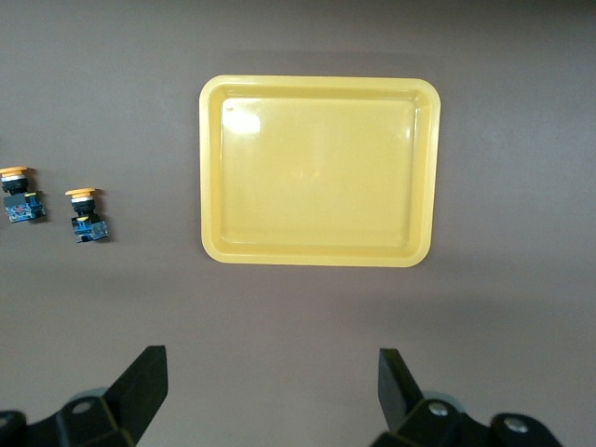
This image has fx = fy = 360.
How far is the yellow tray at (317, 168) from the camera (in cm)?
51.5
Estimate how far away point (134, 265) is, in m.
0.564
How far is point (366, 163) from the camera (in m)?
0.532
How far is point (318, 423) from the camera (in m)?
0.595
